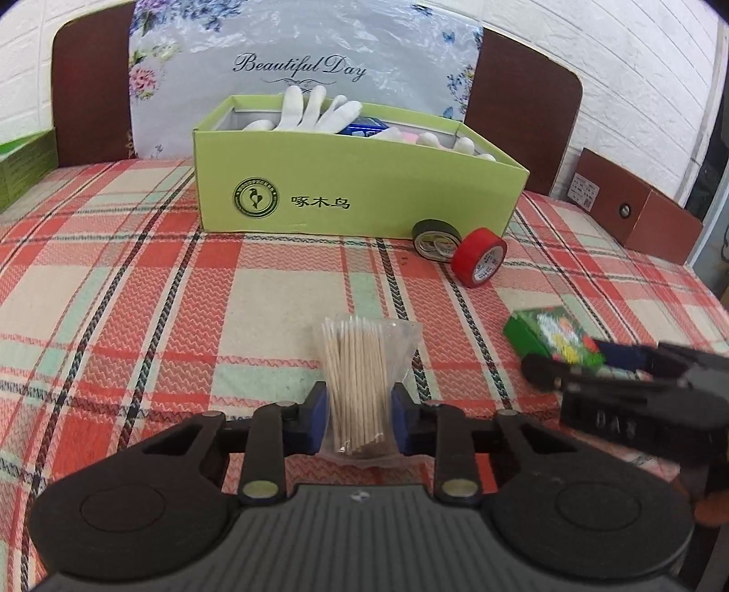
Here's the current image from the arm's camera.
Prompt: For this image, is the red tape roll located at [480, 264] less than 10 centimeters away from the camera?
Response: No

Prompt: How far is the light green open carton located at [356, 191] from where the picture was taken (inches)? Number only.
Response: 9.9

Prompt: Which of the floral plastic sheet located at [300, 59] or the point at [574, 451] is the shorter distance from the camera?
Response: point at [574, 451]

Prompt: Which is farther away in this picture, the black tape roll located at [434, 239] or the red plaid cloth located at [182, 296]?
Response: black tape roll

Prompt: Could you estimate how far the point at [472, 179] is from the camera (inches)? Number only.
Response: 10.0

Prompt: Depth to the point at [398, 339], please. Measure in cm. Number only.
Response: 18.1

